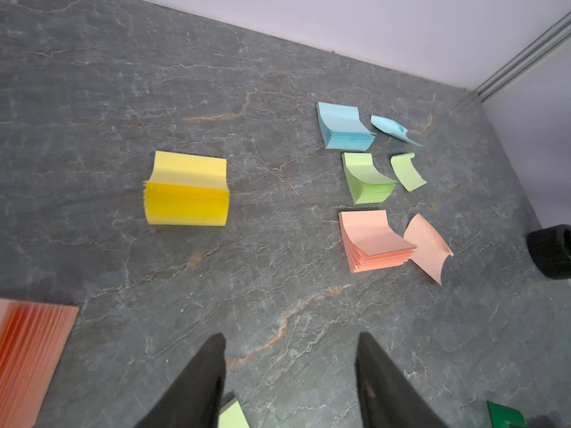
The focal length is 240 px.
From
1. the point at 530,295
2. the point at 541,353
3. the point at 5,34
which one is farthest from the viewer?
the point at 530,295

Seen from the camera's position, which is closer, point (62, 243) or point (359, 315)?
point (62, 243)

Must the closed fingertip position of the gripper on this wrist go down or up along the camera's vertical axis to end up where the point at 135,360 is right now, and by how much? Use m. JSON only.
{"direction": "down", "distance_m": 0.067}

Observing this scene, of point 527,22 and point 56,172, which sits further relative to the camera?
point 527,22

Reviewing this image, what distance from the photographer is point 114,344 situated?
8.07 inches

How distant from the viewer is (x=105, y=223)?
0.233m

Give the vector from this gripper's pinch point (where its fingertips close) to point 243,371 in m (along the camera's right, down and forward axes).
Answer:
(-0.040, 0.091, 0.134)

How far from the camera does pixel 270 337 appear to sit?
0.815 ft

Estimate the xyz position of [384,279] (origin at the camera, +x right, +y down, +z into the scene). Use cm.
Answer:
(13.1, 8.1, 32.1)

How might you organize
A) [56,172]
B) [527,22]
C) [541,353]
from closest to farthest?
[56,172], [541,353], [527,22]

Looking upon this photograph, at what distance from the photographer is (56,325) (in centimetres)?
18.1

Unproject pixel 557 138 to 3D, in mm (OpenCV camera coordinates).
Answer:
(580, -151, 510)

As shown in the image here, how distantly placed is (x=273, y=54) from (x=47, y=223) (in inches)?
14.57

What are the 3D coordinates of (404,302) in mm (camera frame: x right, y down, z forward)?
(158, 109, 319)

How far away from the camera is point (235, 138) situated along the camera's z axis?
316 mm

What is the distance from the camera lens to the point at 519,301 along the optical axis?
39.8 cm

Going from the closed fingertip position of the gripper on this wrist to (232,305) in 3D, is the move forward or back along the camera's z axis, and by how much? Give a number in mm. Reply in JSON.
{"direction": "forward", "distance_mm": 151}

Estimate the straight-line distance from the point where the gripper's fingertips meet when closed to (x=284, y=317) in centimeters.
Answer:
17.3

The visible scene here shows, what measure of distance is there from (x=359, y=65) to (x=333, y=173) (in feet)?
0.864

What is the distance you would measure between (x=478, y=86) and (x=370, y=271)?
0.617m

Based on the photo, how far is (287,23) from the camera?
1.353 feet

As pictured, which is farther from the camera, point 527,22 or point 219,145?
point 527,22

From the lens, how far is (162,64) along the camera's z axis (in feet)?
1.037

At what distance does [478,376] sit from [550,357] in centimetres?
17.1

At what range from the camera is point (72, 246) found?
21.8cm

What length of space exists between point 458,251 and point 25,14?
2.136 ft

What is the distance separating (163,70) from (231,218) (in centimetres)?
20.9
